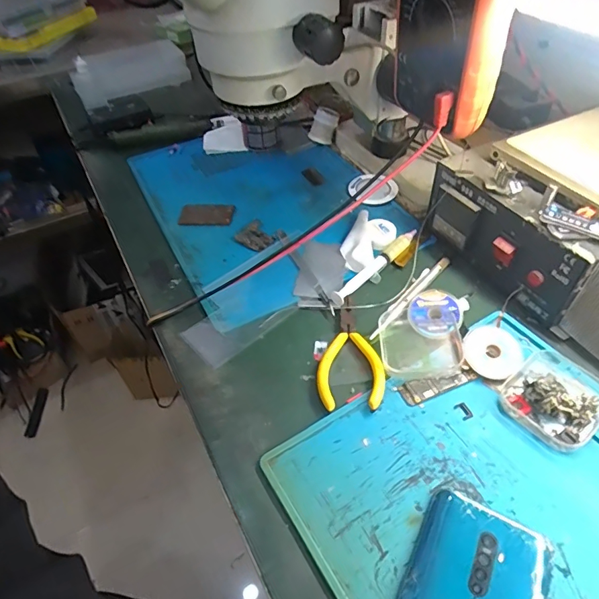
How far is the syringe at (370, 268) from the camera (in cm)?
43.7
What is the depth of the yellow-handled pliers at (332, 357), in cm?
37.4
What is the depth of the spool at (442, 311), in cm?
39.0
